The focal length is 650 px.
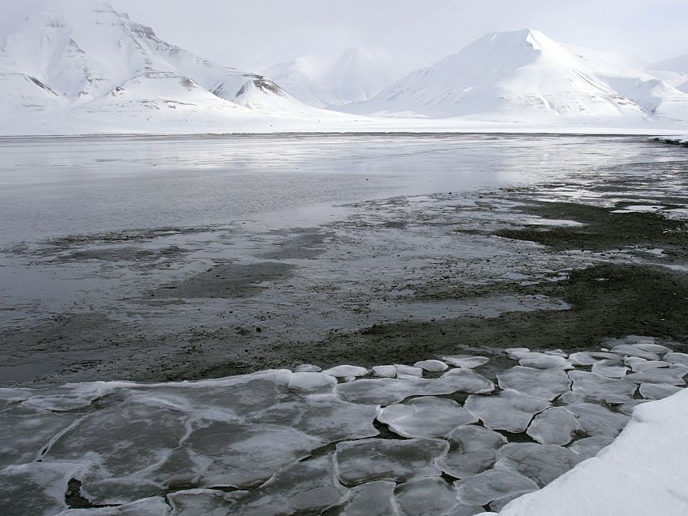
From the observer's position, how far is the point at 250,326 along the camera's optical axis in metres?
5.96

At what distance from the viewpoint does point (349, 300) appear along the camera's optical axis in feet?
22.0

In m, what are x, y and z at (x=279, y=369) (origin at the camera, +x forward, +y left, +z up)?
(4.86, 0.46, -0.83)

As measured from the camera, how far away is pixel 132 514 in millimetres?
3154

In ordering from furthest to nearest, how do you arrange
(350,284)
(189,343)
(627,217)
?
1. (627,217)
2. (350,284)
3. (189,343)

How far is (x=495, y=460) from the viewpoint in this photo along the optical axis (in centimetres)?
343

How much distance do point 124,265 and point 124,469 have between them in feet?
17.4

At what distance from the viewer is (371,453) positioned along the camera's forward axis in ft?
11.8

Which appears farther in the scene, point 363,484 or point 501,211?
point 501,211

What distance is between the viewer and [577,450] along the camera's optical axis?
11.2 ft

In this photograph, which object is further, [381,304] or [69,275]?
[69,275]

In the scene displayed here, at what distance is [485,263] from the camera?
8.16 meters

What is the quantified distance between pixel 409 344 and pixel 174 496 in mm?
2567

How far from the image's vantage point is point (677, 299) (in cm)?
629

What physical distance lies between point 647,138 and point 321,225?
2231 inches

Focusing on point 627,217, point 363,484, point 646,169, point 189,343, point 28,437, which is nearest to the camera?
point 363,484

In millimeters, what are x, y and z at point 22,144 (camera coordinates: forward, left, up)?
(57805, 26656, 9501)

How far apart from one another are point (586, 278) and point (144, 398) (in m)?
5.03

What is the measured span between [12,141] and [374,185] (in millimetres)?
57769

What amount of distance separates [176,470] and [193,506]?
0.40 meters

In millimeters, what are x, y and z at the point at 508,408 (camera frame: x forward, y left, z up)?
(4036, -1055, -964)

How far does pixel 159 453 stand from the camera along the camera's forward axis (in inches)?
146

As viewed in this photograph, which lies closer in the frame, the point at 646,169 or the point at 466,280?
the point at 466,280
